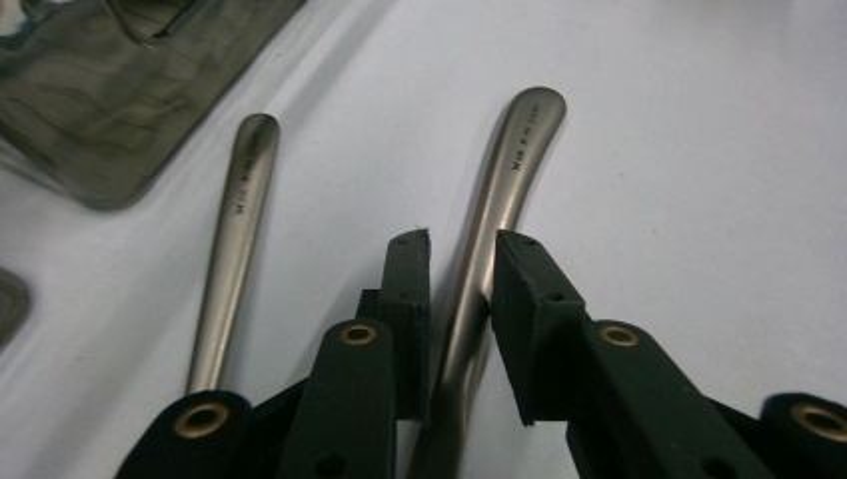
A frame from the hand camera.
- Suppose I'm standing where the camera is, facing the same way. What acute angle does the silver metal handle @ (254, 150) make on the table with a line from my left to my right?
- 90 deg
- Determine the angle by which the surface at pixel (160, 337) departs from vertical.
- 90 deg
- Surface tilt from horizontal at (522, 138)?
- 1 deg
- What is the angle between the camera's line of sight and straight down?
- 26 deg
